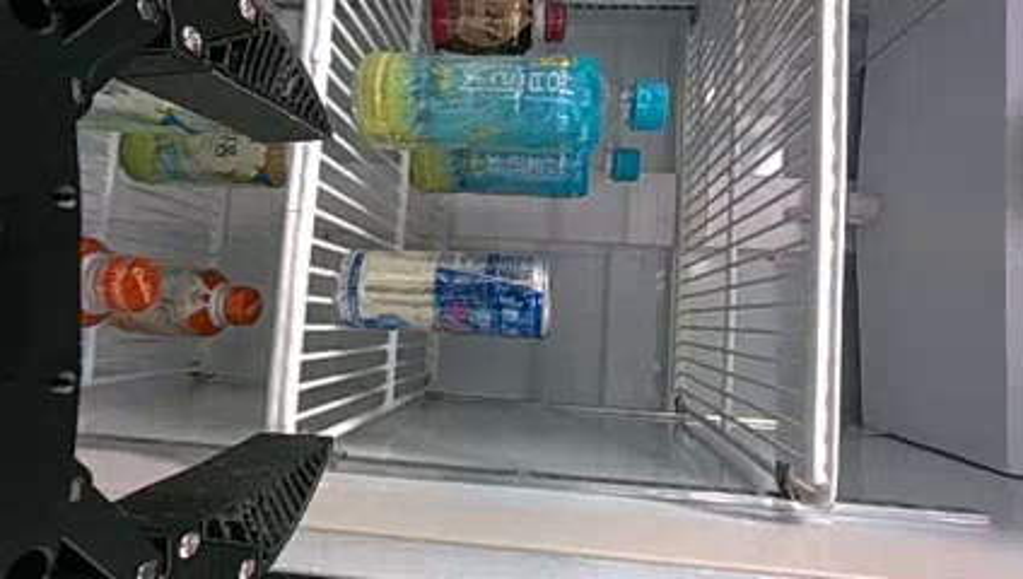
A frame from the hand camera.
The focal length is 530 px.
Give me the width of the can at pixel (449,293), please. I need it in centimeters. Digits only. 5.1
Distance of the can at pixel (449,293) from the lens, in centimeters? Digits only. 32.4
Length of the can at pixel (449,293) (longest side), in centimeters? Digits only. 13.2
